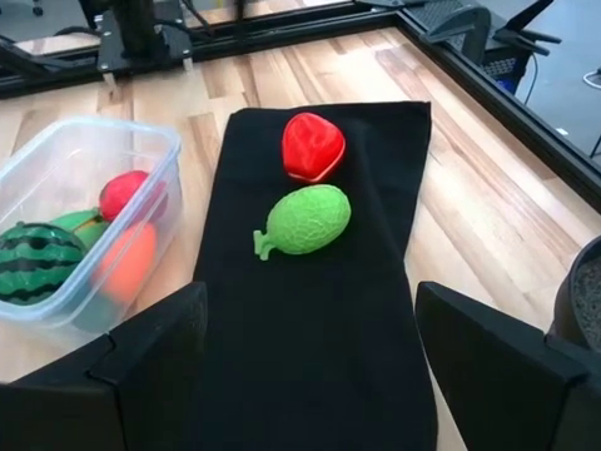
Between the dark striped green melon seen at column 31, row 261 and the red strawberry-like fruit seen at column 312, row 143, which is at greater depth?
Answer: Ranking the dark striped green melon seen at column 31, row 261 and the red strawberry-like fruit seen at column 312, row 143 by depth, the farther comes out as the red strawberry-like fruit.
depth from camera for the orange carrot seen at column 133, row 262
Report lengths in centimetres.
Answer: The orange carrot seen at column 133, row 262 is at a depth of 28.9 cm.
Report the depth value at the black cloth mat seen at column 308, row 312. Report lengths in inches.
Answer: The depth of the black cloth mat seen at column 308, row 312 is 11.3 in.
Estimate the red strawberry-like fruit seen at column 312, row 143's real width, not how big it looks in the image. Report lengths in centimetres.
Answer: In reality, the red strawberry-like fruit seen at column 312, row 143 is 5.8 cm wide.
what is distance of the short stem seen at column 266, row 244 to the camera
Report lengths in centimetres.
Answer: In this image, the depth of the short stem seen at column 266, row 244 is roughly 31.8 cm.
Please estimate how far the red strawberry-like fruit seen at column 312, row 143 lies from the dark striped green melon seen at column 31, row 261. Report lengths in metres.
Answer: As the crow flies, the red strawberry-like fruit seen at column 312, row 143 to the dark striped green melon seen at column 31, row 261 is 0.232 m.
